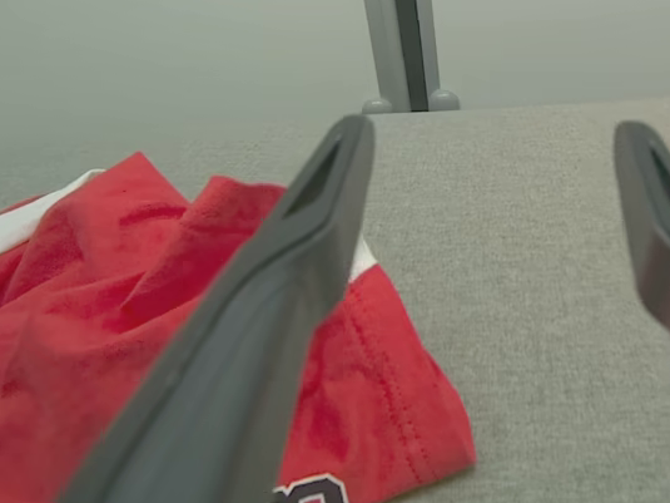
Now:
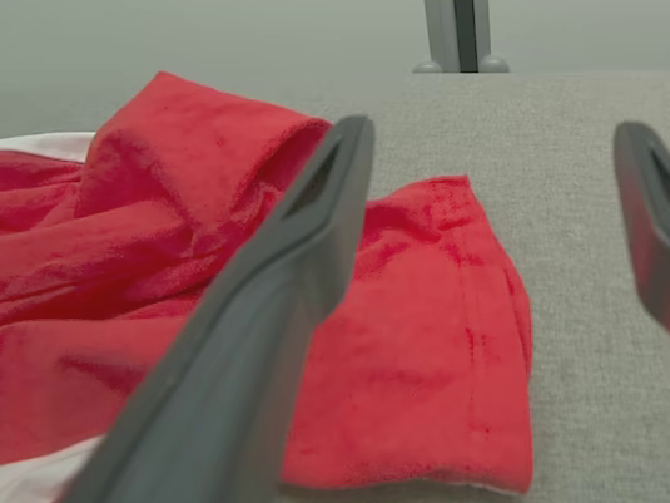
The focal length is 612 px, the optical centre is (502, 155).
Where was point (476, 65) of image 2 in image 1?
[426, 101]
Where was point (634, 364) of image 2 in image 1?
[566, 413]
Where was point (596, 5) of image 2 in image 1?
[542, 36]
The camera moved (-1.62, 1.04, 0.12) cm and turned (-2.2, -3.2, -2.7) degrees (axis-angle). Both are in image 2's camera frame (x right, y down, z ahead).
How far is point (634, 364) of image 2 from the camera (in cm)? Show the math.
Same point in image 1: (566, 413)
Lens distortion: small
Without the rotation = (566, 413) rotated by (2.2, 3.2, 2.7) degrees = (588, 391)
Parallax in x = 588 − 634 = -46 px
Pixels from centre = 588 − 502 = 86 px
Depth = (focal length × move right − pixels from centre × move ahead) ÷ parallax = (612 × (-1.62) − 86 × 0.12) ÷ (-46) = (-991.44 − 10.32) ÷ (-46) = -1001.76 ÷ (-46) = 21.8 cm
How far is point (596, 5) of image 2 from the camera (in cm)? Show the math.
Same point in image 1: (542, 36)
Lens distortion: small
Without the rotation = (542, 36) rotated by (2.2, 3.2, 2.7) degrees = (583, 14)
Parallax in x = 583 − 596 = -13 px
Pixels from centre = 583 − 502 = 81 px
Depth = (focal length × move right − pixels from centre × move ahead) ÷ parallax = (612 × (-1.62) − 81 × 0.12) ÷ (-13) = (-991.44 − 9.72) ÷ (-13) = -1001.16 ÷ (-13) = 77.0 cm
